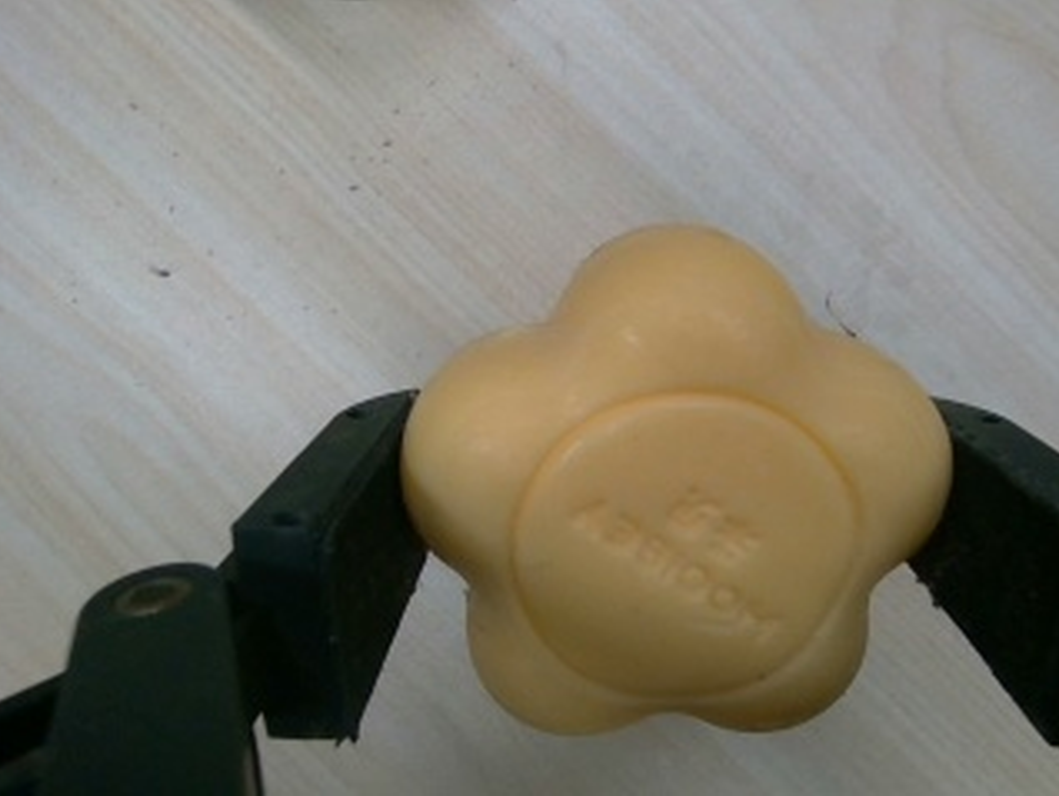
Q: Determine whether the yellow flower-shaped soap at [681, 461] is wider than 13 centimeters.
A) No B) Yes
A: A
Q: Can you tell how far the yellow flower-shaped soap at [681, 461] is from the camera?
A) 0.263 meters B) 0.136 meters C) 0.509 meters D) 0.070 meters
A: D
